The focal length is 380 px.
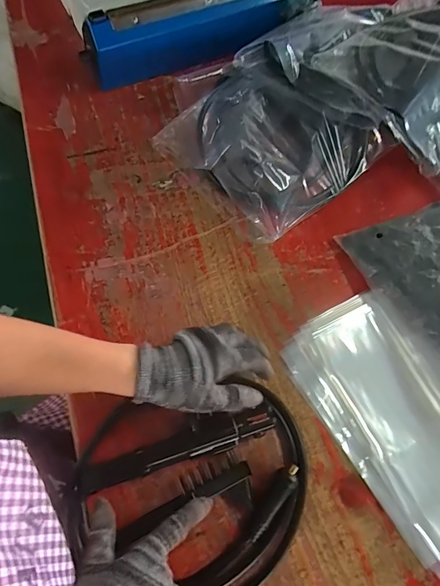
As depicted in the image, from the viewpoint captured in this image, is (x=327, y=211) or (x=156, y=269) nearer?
(x=156, y=269)

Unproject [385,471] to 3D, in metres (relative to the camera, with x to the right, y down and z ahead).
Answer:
(0.182, 0.196, 0.414)

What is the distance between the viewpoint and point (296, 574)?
36.8 centimetres

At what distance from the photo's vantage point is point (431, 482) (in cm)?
40.9

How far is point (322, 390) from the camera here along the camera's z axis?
437 mm

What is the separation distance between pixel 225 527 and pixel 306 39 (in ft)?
2.15

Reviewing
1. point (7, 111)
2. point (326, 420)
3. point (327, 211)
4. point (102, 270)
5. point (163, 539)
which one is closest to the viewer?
point (163, 539)

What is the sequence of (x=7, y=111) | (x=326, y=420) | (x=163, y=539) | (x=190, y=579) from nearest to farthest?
(x=163, y=539) → (x=190, y=579) → (x=326, y=420) → (x=7, y=111)

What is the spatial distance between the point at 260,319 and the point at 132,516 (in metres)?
0.25

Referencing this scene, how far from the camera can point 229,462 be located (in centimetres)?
40.3

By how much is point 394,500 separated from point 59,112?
672 mm

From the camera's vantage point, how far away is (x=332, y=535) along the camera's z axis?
15.16 inches

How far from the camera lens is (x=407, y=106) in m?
0.51

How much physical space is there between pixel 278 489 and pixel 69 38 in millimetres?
763

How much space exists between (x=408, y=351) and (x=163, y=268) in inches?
12.76

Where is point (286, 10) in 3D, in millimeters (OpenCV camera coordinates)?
(115, -488, 650)

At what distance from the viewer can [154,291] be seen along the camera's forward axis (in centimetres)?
46.8

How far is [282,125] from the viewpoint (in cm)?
58.0

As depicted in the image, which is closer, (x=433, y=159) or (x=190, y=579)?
(x=190, y=579)

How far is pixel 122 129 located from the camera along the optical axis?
1.868 ft

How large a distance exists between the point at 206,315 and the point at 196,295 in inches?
1.13

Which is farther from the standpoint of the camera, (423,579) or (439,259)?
(439,259)

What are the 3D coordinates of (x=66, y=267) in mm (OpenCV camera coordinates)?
(-191, -32, 469)
